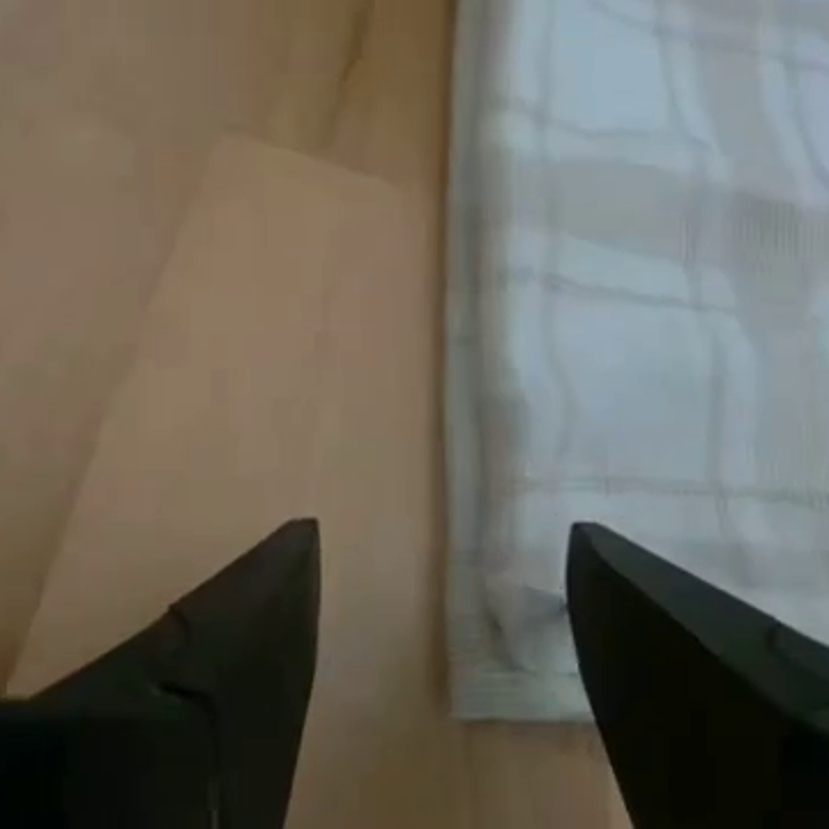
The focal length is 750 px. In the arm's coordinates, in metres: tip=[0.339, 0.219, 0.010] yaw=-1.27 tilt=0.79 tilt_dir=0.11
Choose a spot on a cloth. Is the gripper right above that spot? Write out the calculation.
Cloth: at (781, 222)
Going straight down, the gripper lands at: (413, 575)
Gap right in the image ≈ 0.087 m
Gap up in the image ≈ 0.083 m
Image right, in the arm's axes = (cos(yaw), sin(yaw)) = (cos(-1.27), sin(-1.27)) = (0.296, -0.955)
Image up, in the arm's axes = (-sin(yaw), cos(yaw)) = (0.955, 0.296)
Move = gap right × image right + gap up × image up = 0.087 × (0.296, -0.955) + 0.083 × (0.955, 0.296) = (0.105, -0.059) m
New position = tip + move = (0.339, 0.219) + (0.105, -0.059) = (0.444, 0.160) m
Distance to move = √(0.105² + (-0.059)²) = 0.120 m
Lined up (within 0.02 m)? 0.120 ≥ 0.02, so no
